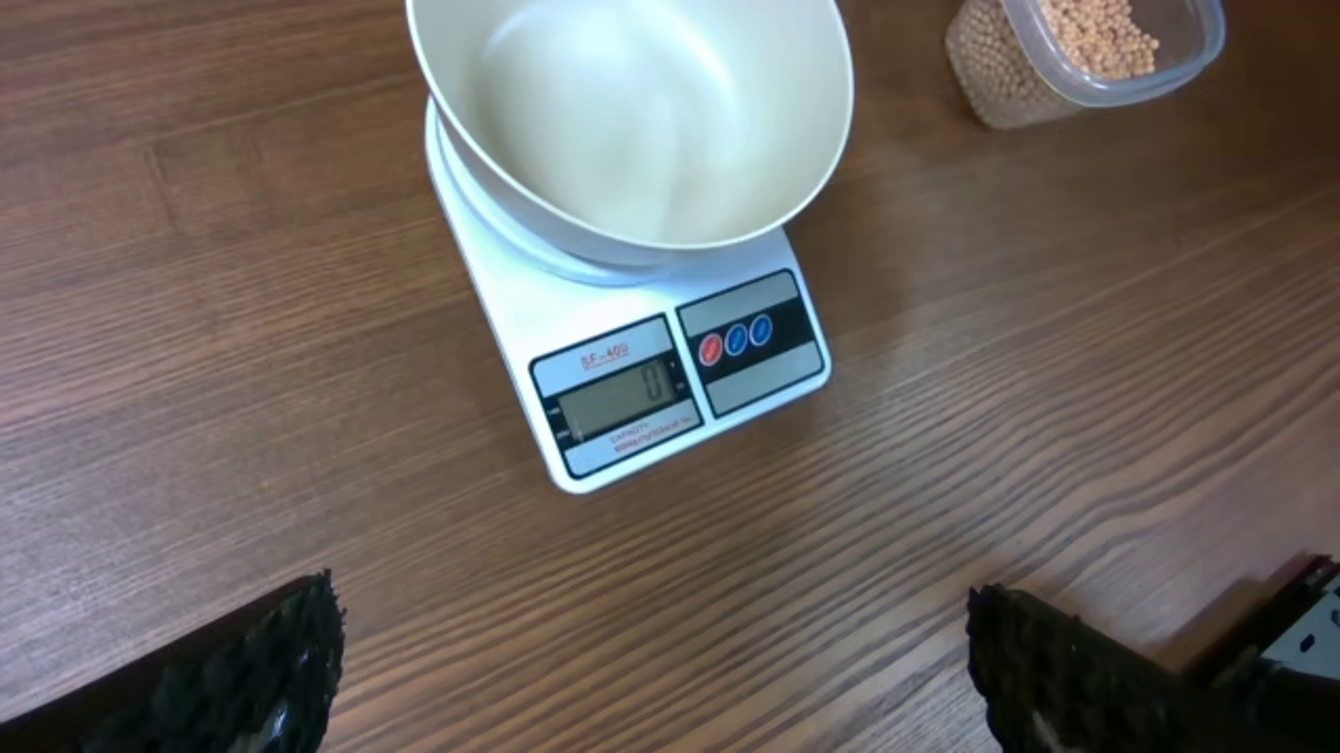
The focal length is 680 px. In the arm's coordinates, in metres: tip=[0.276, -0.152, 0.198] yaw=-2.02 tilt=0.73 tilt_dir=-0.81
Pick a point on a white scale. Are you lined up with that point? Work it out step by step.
White scale: at (654, 356)
Spot straight below the gripper: (521, 556)
Offset right in the picture ≈ 0.052 m
Offset up in the picture ≈ 0.088 m
Picture right, in the arm's axes = (cos(yaw), sin(yaw)) = (cos(-2.02), sin(-2.02)) = (-0.434, -0.901)
Picture up, in the arm's axes = (-sin(yaw), cos(yaw)) = (0.901, -0.434)
Move = offset right * picture right + offset up * picture up = 0.052 * (-0.434, -0.901) + 0.088 * (0.901, -0.434) = (0.057, -0.085) m
Target = tip + move = (0.276, -0.152) + (0.057, -0.085) = (0.333, -0.237) m
Length of the move = sqrt(0.057^2 + (-0.085)^2) = 0.102 m
Lined up (within 0.02 m)? 0.102 >= 0.02, so no
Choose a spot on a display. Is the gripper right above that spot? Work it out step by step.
Display: at (597, 406)
Spot straight below the gripper: (521, 556)
Offset right in the picture ≈ 0.027 m
Offset up in the picture ≈ 0.064 m
Picture right, in the arm's axes = (cos(yaw), sin(yaw)) = (cos(-2.02), sin(-2.02)) = (-0.434, -0.901)
Picture up, in the arm's axes = (-sin(yaw), cos(yaw)) = (0.901, -0.434)
Move = offset right * picture right + offset up * picture up = 0.027 * (-0.434, -0.901) + 0.064 * (0.901, -0.434) = (0.046, -0.052) m
Target = tip + move = (0.276, -0.152) + (0.046, -0.052) = (0.322, -0.204) m
Length of the move = sqrt(0.046^2 + (-0.052)^2) = 0.069 m
Lined up (within 0.02 m)? 0.069 >= 0.02, so no
